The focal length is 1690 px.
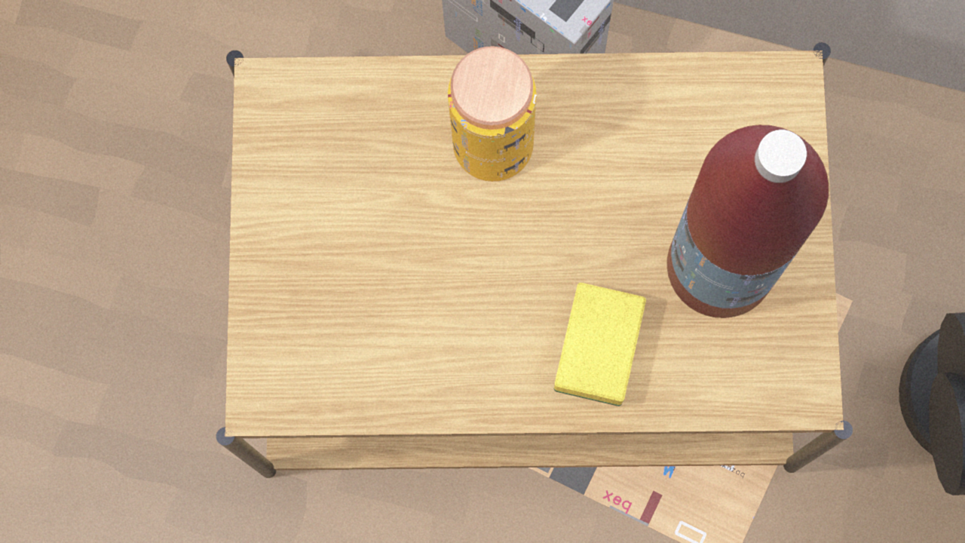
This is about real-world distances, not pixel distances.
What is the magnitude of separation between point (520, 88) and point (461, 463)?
45.3 centimetres

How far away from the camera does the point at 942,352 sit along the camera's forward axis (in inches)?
57.94

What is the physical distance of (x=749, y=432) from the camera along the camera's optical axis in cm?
134.5

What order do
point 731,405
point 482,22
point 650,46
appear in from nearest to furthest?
point 731,405
point 482,22
point 650,46

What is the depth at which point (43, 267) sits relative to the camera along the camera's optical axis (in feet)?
5.352

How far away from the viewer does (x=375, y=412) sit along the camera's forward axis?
1.342 meters

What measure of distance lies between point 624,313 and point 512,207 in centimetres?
13.3

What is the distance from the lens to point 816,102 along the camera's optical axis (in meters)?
1.394

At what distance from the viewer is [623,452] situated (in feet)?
5.143

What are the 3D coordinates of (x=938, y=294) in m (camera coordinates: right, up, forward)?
(0.437, -0.022, 1.613)

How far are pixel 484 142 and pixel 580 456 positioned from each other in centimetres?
40.9

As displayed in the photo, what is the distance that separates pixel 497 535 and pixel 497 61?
0.513 meters

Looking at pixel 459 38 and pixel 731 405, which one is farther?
pixel 459 38

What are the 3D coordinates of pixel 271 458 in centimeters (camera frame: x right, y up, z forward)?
(-19.7, -17.4, 157.1)

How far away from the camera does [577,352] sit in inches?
51.95

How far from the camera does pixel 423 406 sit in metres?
1.342

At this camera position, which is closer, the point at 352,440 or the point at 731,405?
the point at 731,405
